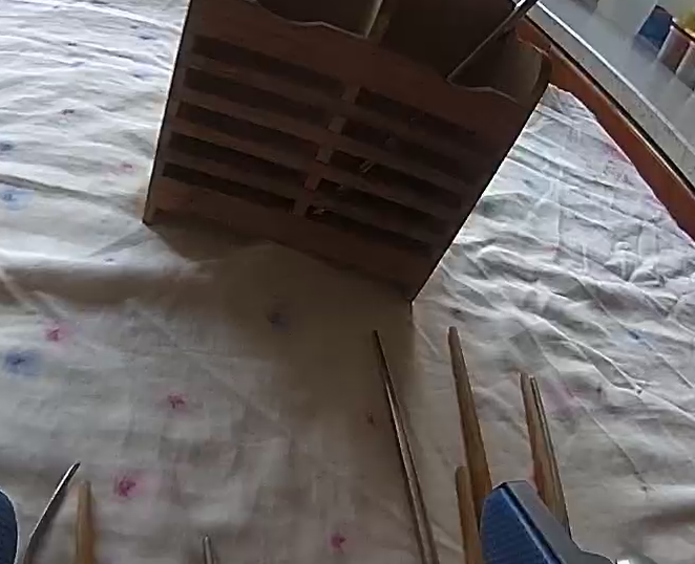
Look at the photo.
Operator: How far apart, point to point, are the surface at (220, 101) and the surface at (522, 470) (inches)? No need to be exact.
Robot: 8 inches
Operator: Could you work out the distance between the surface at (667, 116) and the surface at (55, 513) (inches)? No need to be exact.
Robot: 31 inches
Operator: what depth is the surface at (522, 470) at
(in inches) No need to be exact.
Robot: 11 inches
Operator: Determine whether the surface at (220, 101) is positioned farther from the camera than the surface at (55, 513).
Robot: yes
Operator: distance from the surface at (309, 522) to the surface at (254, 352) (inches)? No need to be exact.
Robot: 3 inches
